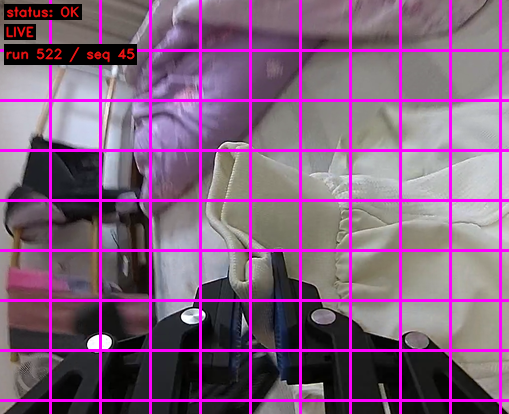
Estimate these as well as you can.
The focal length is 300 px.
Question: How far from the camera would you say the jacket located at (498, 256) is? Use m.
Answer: 0.15 m

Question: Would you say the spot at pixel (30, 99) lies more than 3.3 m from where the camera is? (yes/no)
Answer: no

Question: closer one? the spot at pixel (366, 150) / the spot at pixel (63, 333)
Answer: the spot at pixel (366, 150)

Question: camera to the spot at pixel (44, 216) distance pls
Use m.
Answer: 1.33 m

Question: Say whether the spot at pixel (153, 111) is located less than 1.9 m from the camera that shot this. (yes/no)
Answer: yes

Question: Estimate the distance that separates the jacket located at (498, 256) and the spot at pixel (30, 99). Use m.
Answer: 2.73 m

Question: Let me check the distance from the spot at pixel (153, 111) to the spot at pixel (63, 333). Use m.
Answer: 1.15 m

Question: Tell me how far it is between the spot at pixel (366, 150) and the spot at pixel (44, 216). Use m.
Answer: 1.57 m

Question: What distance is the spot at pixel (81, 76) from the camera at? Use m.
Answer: 2.15 m

